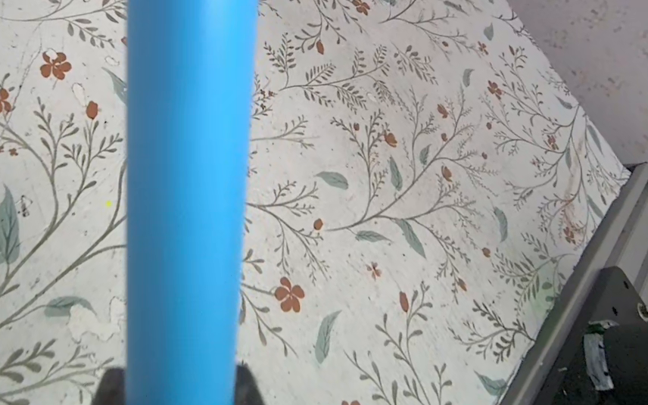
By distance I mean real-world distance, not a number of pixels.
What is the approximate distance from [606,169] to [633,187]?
0.120 ft

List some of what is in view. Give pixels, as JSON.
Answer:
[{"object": "blue pen", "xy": [188, 141]}]

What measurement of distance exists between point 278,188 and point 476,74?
0.285 meters

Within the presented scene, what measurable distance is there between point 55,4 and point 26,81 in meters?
0.050

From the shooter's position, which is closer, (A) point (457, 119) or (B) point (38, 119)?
(B) point (38, 119)

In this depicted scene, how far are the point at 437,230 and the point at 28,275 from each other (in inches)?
11.02

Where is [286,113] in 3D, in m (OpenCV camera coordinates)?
(-0.026, -0.054, 0.333)

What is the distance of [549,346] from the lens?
17.23 inches

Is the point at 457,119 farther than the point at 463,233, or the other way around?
the point at 457,119

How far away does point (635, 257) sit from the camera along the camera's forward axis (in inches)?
22.48

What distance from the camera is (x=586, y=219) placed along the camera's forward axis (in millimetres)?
548

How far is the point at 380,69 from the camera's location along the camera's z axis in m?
0.420

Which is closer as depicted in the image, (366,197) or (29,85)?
(29,85)

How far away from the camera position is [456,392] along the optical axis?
35.7cm

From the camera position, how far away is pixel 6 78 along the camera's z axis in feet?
0.692

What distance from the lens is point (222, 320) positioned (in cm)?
6.6

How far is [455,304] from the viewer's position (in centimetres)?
38.3

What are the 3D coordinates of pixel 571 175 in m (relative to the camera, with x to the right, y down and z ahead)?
(0.220, -0.031, 0.562)
